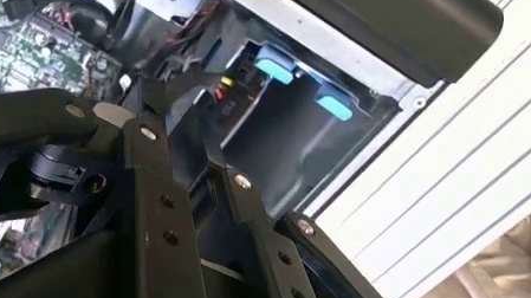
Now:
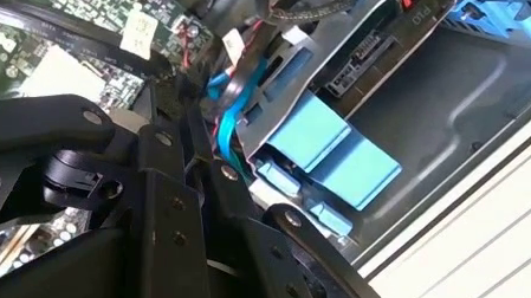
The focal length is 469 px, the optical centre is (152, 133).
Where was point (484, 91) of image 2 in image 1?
[325, 133]
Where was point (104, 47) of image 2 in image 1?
out of view
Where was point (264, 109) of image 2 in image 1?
hidden
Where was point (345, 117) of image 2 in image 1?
hidden
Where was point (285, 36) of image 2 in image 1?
hidden
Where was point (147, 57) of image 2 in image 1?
hidden
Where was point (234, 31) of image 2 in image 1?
[125, 77]
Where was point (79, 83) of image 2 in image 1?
hidden
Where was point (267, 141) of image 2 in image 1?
hidden
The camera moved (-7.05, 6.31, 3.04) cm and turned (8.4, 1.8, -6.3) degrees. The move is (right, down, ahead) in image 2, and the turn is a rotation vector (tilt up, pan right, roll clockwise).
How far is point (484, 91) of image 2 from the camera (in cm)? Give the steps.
In image 1: (325, 133)
Lens distortion: small
With the camera's turn undone = (325, 133) rotated by (-8.4, -1.8, 6.3) degrees = (306, 220)
Disparity in x = 306 - 484 = -178 px
Pixels from centre = 306 - 152 = 154 px
Depth = (focal length * move right - pixels from centre * move ahead) / disparity = (469 * (-7.05) - 154 * 3.04) / (-178) = (-3306.45 - 468.16) / (-178) = -3774.61 / (-178) = 21.2 cm
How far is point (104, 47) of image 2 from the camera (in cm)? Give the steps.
In image 1: out of view, so can't triangulate
Depth by eye: about 18.1 cm
